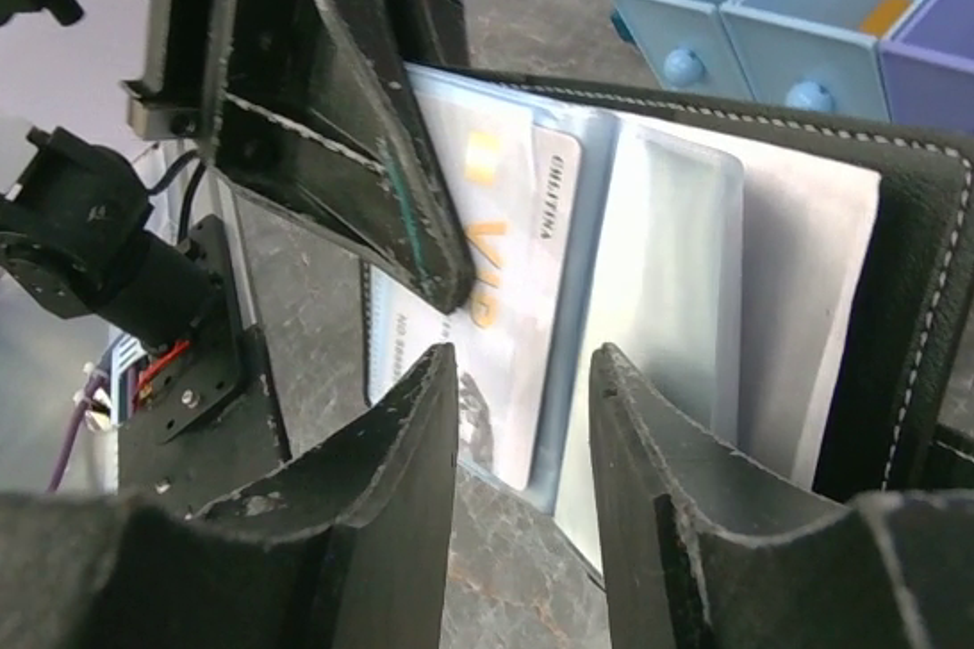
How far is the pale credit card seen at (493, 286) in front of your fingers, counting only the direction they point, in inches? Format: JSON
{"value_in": 1.0}

